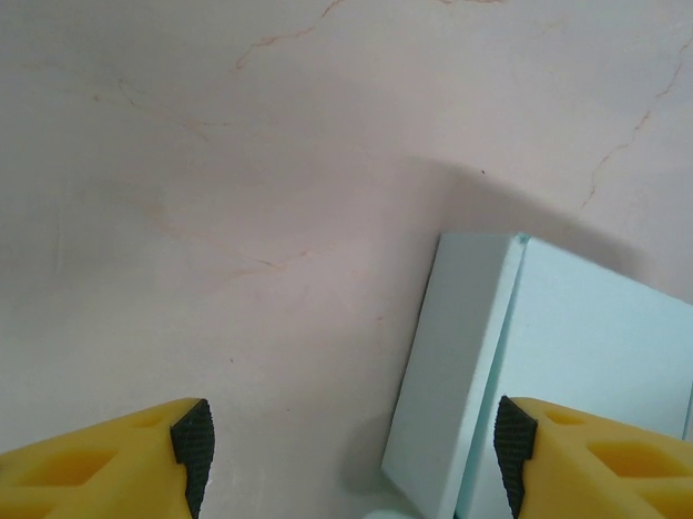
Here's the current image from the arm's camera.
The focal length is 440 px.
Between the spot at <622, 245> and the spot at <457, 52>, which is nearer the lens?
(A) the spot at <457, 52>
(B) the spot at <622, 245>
(A) the spot at <457, 52>
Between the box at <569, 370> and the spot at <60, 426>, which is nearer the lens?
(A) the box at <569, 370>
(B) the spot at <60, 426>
(B) the spot at <60, 426>
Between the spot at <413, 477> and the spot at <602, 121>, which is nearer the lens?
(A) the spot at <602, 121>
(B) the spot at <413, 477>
(B) the spot at <413, 477>
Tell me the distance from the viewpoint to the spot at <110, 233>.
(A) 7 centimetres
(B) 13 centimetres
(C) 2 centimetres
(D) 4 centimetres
(B) 13 centimetres
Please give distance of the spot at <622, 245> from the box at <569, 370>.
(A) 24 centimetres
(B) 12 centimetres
(B) 12 centimetres
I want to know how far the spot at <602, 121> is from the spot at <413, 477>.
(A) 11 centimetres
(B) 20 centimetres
(B) 20 centimetres
